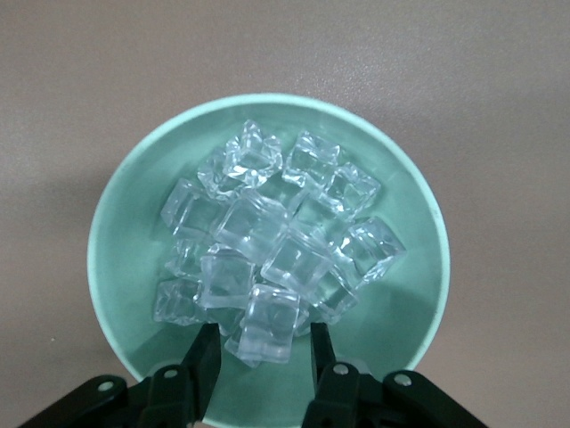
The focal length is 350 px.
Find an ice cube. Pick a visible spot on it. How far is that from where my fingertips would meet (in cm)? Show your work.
Where the fingertips would meet: pixel (264, 341), depth ≈ 16.4 cm
Ice cube: pixel (254, 158), depth ≈ 13.9 cm
Forward = object depth - fingertip depth = 13.9 - 16.4 = -2.5 cm
Right of the fingertips ≈ -0.2 cm
Down from the fingertips ≈ -8.3 cm
Straight-line distance = √(forward² + right² + down²) = √((-2.5)² + (-0.2)² + (-8.3)²) = 8.7 cm
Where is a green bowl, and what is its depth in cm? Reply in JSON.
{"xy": [386, 333], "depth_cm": 14.4}
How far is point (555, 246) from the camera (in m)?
0.18
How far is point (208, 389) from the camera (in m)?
0.14
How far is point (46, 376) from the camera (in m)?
0.20
